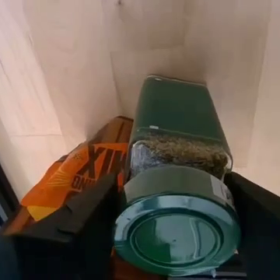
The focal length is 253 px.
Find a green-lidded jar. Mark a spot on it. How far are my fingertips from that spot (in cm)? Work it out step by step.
Where the fingertips would meet: at (172, 186), depth ~ 11.0 cm
Green-lidded jar: at (176, 179), depth ~ 8.0 cm
Forward = object depth - fingertip depth = 8.0 - 11.0 = -3.0 cm
Right of the fingertips ~ -0.2 cm
Down from the fingertips ~ -0.7 cm
Distance = sqrt(forward**2 + right**2 + down**2) = sqrt((-3.0)**2 + (-0.2)**2 + (-0.7)**2) = 3.1 cm
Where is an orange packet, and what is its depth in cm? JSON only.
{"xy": [73, 183], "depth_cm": 13.3}
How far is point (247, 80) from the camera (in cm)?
15.9
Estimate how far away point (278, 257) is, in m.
0.065
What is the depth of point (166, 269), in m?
0.092
